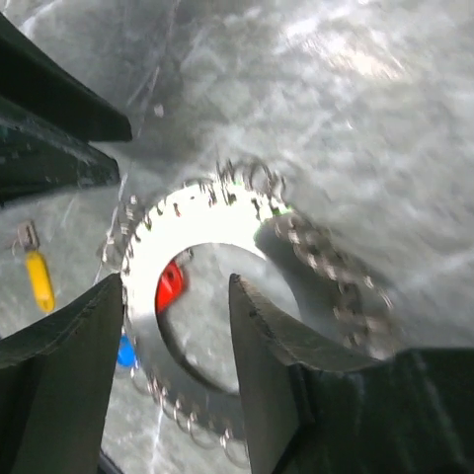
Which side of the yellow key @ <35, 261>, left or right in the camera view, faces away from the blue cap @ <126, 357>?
left
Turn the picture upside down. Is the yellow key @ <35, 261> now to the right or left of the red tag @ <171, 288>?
right
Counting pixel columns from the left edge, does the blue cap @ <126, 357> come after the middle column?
no
